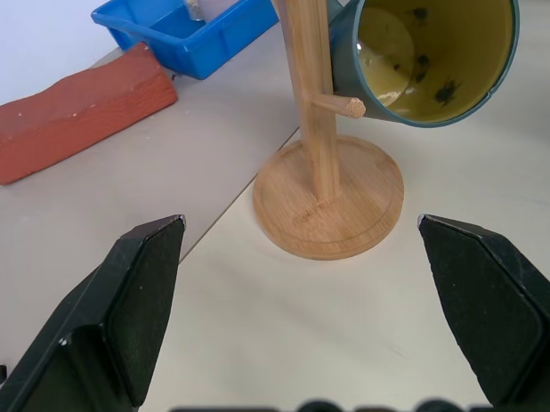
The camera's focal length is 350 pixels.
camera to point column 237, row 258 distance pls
29.0 centimetres
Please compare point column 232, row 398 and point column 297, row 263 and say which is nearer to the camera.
point column 232, row 398
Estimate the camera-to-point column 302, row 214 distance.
29.3 centimetres
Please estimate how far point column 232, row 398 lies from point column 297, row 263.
10.5 centimetres
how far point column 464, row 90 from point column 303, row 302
16.8 centimetres
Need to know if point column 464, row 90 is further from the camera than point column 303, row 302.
nope
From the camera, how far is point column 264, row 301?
26.2 centimetres
